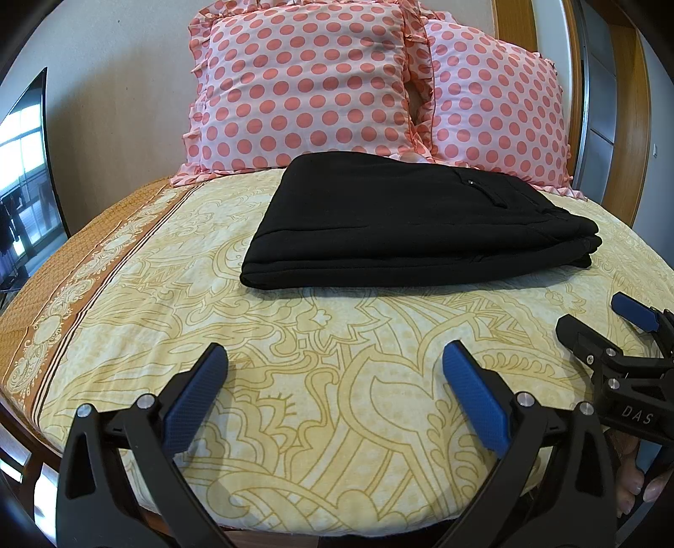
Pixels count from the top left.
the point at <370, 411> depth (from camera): 9 centimeters
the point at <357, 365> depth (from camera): 11 centimeters
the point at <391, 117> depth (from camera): 40 centimeters
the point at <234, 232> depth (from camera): 22 centimeters
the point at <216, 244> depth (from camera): 20 centimeters
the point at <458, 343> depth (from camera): 10 centimeters
